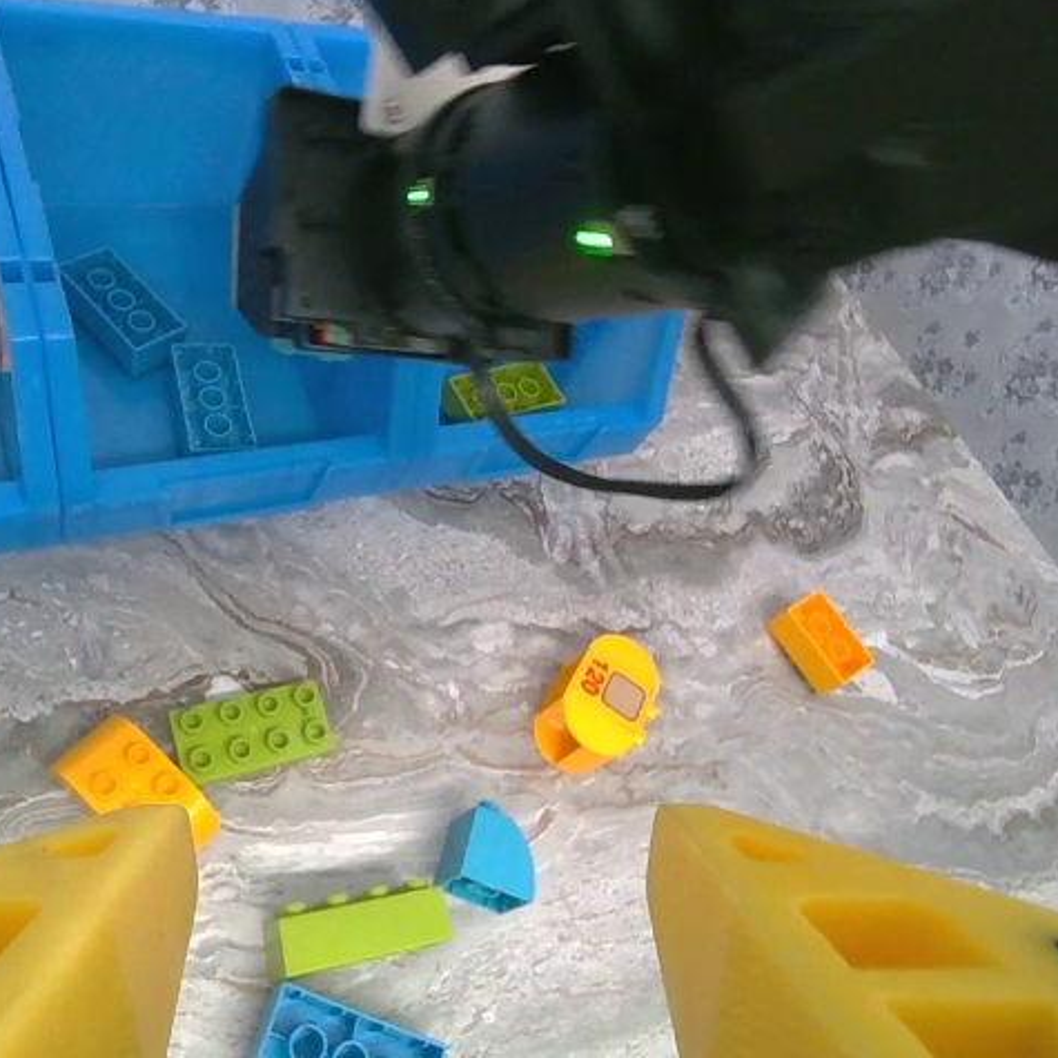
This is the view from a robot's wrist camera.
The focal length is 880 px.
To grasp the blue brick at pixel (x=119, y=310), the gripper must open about 0.04 meters.
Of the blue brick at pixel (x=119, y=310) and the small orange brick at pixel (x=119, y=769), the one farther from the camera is the blue brick.
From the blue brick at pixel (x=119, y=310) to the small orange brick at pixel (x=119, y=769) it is 0.22 meters.
